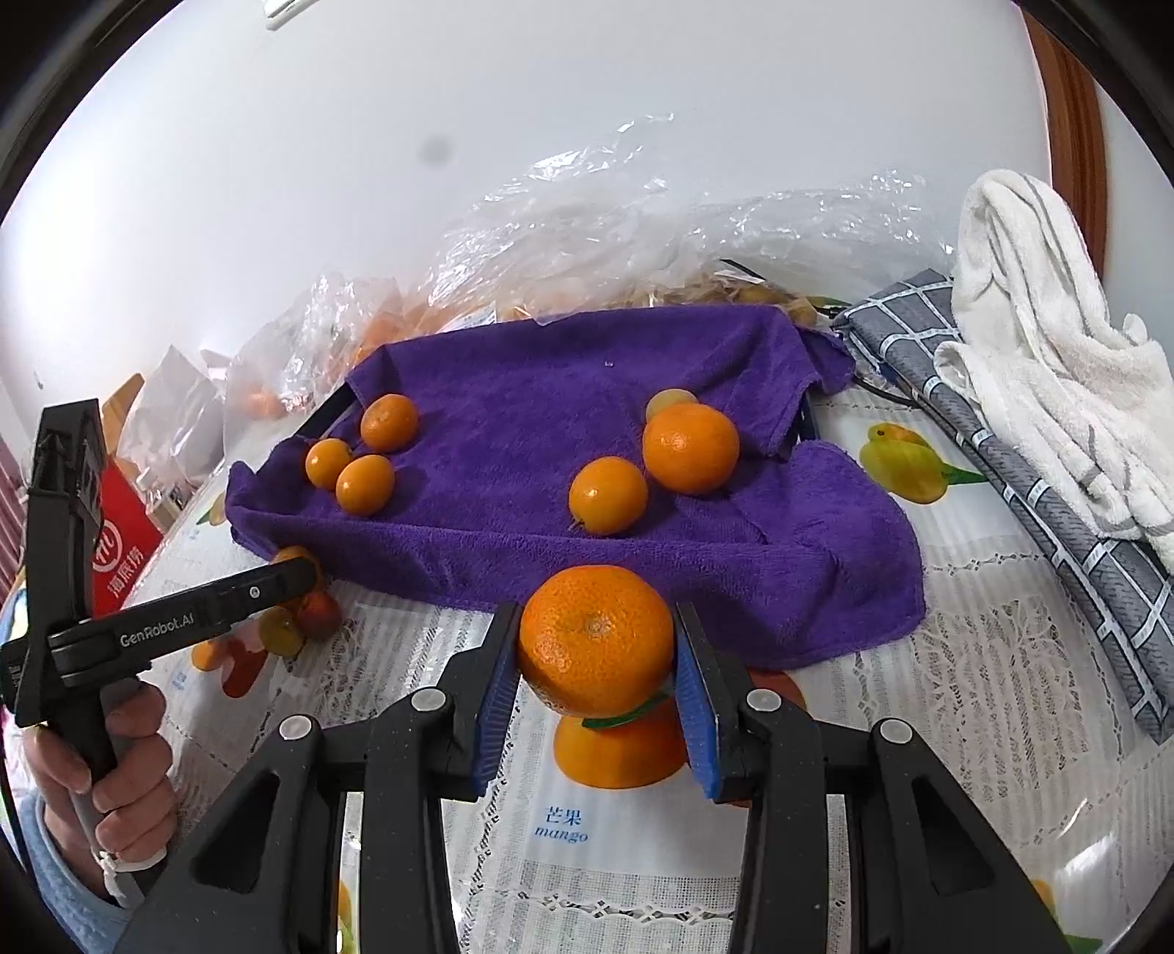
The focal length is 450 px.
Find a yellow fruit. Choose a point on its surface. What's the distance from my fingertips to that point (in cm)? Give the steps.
Where the fingertips would meet: pixel (599, 625), depth ≈ 12.9 cm
Yellow fruit: pixel (609, 492), depth ≈ 17.8 cm
Ahead = object depth - fingertip depth = 17.8 - 12.9 = 4.9 cm
Right of the fingertips ≈ 0.4 cm
Down from the fingertips ≈ -4.0 cm
Total distance = √(ahead² + right² + down²) = √(4.9² + 0.4² + (-4.0)²) = 6.3 cm
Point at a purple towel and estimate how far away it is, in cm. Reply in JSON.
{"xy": [797, 564], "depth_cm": 12.7}
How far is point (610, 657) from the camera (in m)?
0.095
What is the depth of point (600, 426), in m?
0.249
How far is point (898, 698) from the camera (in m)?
0.117
